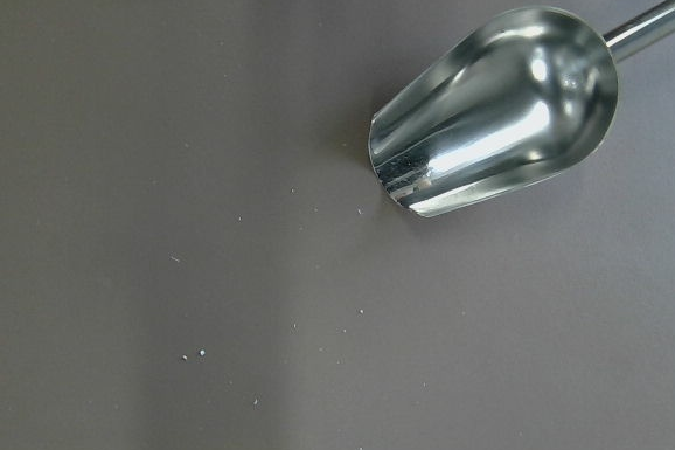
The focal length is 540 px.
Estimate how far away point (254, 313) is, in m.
0.341
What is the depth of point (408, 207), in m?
0.340
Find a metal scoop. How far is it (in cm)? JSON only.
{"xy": [495, 110], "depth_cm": 32.4}
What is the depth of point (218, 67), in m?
0.341
